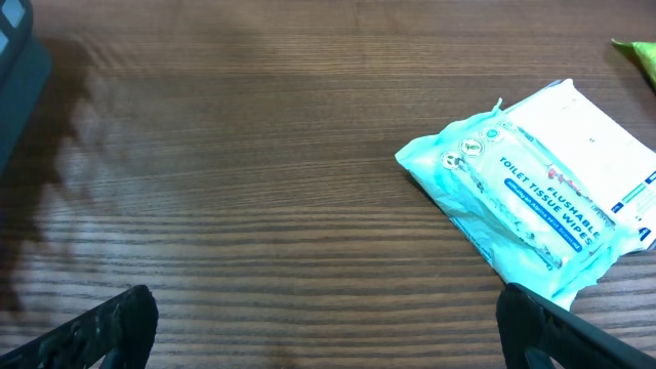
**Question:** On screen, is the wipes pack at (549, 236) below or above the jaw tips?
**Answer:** above

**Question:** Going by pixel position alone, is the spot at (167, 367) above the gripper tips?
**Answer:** no

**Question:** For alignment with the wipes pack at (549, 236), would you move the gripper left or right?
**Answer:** right

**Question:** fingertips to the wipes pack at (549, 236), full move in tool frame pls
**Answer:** 11.8 cm to the right / 2.9 cm down / 7.4 cm forward

